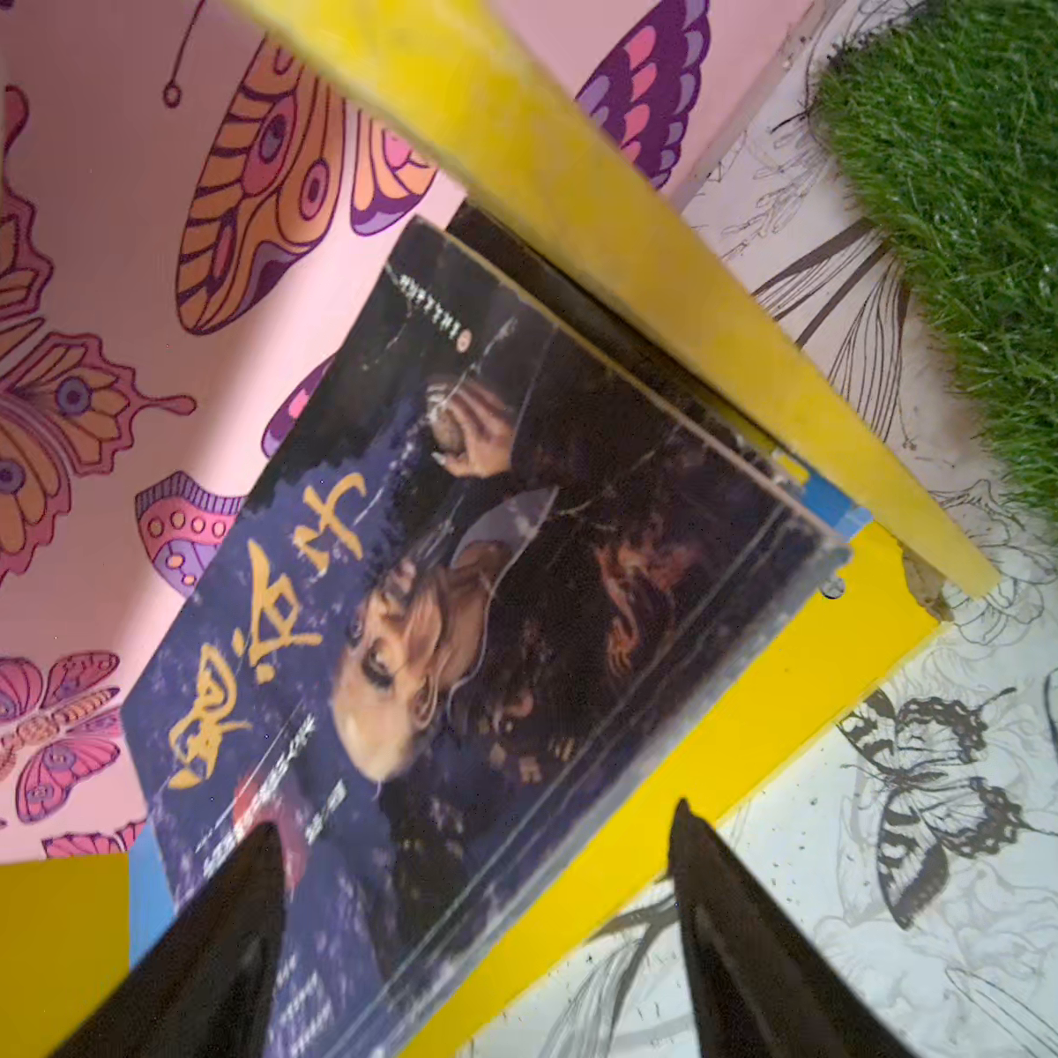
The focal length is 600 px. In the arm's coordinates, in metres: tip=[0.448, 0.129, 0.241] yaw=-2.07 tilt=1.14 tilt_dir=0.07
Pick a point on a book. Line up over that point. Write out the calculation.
Book: at (510, 567)
Spot straight below the gripper: (591, 843)
Error right in the image ≈ -0.009 m
Error up in the image ≈ 0.052 m
Image right, in the arm's axes = (cos(yaw), sin(yaw)) = (cos(-2.07), sin(-2.07)) = (-0.479, -0.878)
Image up, in the arm's axes = (-sin(yaw), cos(yaw)) = (0.878, -0.479)
Move = error right × image right + error up × image up = -0.009 × (-0.479, -0.878) + 0.052 × (0.878, -0.479) = (0.050, -0.017) m
New position = tip + move = (0.448, 0.129) + (0.050, -0.017) = (0.498, 0.112) m
Length of the move = √(0.050² + (-0.017)²) = 0.053 m
Lined up already (within 0.02 m)? 0.053 ≥ 0.02, so no
